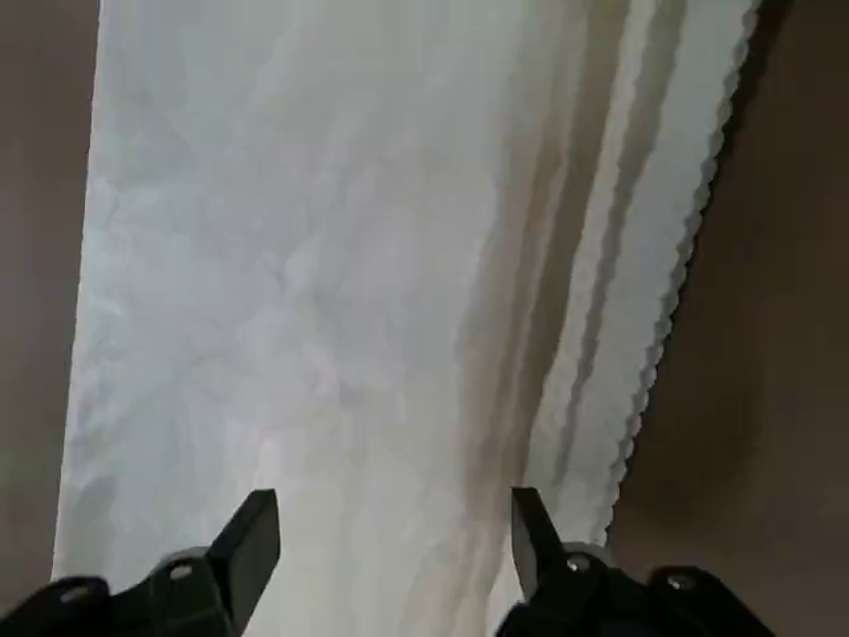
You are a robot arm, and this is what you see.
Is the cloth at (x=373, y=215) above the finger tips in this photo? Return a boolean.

True

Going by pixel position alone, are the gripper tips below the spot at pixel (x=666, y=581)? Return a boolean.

False

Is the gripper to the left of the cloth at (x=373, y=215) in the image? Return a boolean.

False

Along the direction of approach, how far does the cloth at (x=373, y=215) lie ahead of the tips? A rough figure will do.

About 6 centimetres

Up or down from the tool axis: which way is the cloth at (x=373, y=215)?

Up

